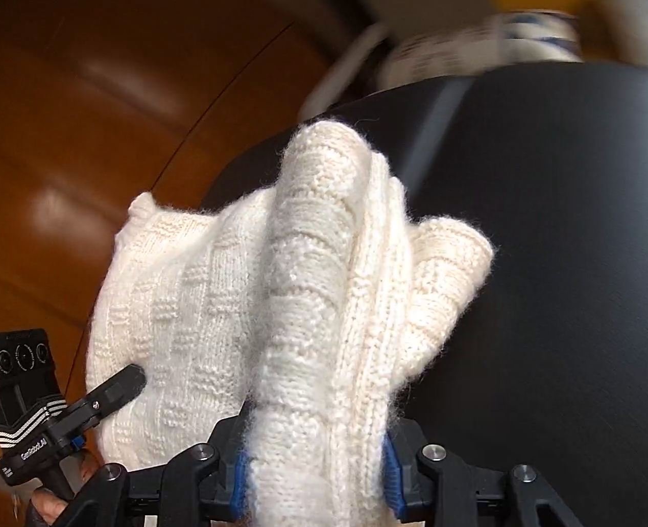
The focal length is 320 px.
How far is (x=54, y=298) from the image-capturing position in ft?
2.647

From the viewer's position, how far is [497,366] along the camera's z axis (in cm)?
17.7

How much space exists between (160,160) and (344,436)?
1.139 meters

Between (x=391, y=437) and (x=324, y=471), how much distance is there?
0.97 inches

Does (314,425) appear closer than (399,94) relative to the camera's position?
Yes

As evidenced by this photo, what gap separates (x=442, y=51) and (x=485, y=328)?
0.707 metres

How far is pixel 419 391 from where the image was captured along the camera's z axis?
208 millimetres

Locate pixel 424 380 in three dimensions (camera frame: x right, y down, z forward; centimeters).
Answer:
(7.4, 8.4, 21.1)

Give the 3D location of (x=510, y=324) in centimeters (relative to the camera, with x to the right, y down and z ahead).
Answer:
(12.8, 3.8, 18.5)

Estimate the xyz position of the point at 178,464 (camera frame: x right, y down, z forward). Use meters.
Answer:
(-0.041, 0.054, 0.067)

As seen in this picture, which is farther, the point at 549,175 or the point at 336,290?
the point at 549,175

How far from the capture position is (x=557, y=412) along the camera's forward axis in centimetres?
13.2

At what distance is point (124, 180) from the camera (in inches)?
35.90

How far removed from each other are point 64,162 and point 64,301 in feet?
1.607

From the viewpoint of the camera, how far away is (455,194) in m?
0.283

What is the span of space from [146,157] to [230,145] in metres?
0.321

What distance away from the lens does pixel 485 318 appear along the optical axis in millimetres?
202

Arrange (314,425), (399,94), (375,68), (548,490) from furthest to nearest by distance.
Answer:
(375,68), (399,94), (314,425), (548,490)

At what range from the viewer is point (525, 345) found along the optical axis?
0.169 m

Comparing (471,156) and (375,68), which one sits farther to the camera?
(375,68)

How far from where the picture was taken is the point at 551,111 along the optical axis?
236 mm

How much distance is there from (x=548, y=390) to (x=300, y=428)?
0.514 ft

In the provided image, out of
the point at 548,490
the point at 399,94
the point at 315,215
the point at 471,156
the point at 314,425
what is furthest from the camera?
the point at 399,94
